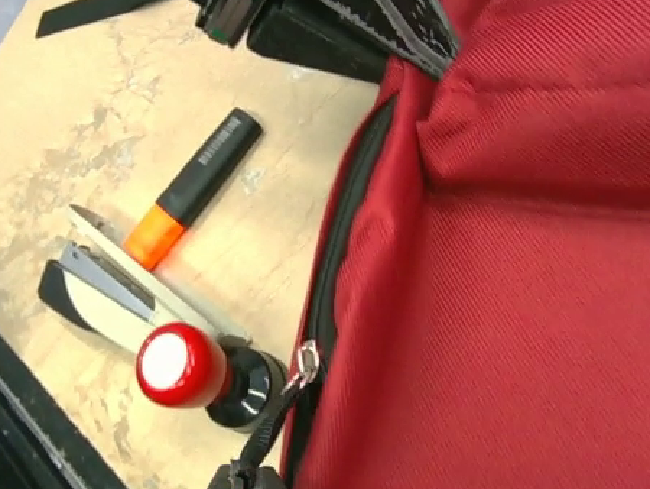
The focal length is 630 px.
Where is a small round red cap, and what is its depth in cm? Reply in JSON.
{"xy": [181, 358], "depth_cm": 25.4}
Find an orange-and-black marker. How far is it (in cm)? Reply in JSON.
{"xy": [185, 198], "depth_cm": 36.1}
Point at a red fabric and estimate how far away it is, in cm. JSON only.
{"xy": [592, 385], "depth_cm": 18.6}
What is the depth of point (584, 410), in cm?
18.5
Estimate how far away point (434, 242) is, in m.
0.213
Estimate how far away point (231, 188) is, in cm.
36.4
